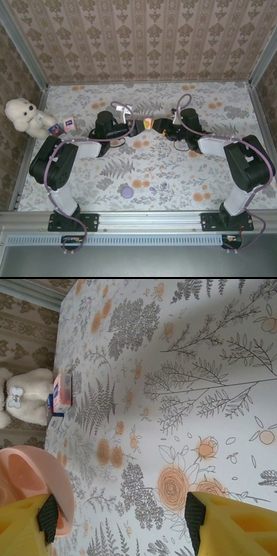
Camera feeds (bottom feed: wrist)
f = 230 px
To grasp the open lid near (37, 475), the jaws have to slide left.
